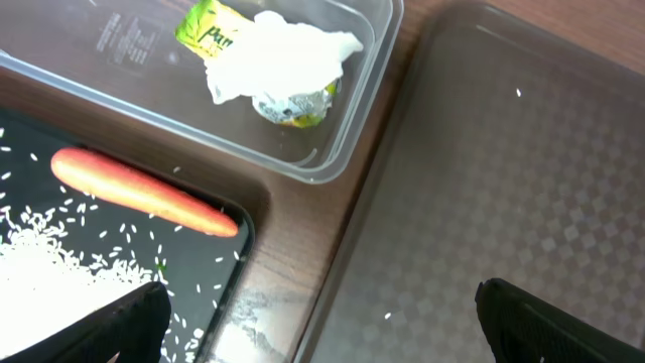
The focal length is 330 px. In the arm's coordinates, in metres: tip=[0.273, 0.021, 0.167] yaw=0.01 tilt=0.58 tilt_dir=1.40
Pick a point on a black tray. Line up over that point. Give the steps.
Black tray: pixel (191, 250)
Going straight down, the gripper lands at: (298, 247)
Gap right in the picture: about -0.084 m
Gap up in the picture: about -0.002 m
Picture right, in the arm's axes = (cos(yaw), sin(yaw)) = (cos(0.01), sin(0.01)) = (1.000, 0.010)
Picture up, in the arm's axes = (-sin(yaw), cos(yaw)) = (-0.010, 1.000)
Move = gap right * picture right + gap up * picture up = -0.084 * (1.000, 0.010) + (-0.002) * (-0.010, 1.000) = (-0.084, -0.003) m
Goal = tip + move = (0.273, 0.021) + (-0.084, -0.003) = (0.189, 0.018) m
Distance to move = sqrt((-0.084)^2 + (-0.003)^2) = 0.084 m
Lined up before the move (within 0.02 m)? 0.084 >= 0.02, so no
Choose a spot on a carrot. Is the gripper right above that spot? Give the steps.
Carrot: pixel (97, 175)
Going straight down, the gripper lands at: (298, 247)
Gap right in the picture: about -0.144 m
Gap up in the picture: about 0.052 m
Picture right, in the arm's axes = (cos(yaw), sin(yaw)) = (cos(0.01), sin(0.01)) = (1.000, 0.010)
Picture up, in the arm's axes = (-sin(yaw), cos(yaw)) = (-0.010, 1.000)
Move = gap right * picture right + gap up * picture up = -0.144 * (1.000, 0.010) + 0.052 * (-0.010, 1.000) = (-0.145, 0.051) m
Goal = tip + move = (0.273, 0.021) + (-0.145, 0.051) = (0.128, 0.072) m
Distance to move = sqrt((-0.145)^2 + 0.051^2) = 0.154 m
Lined up (within 0.02 m)? 0.154 >= 0.02, so no
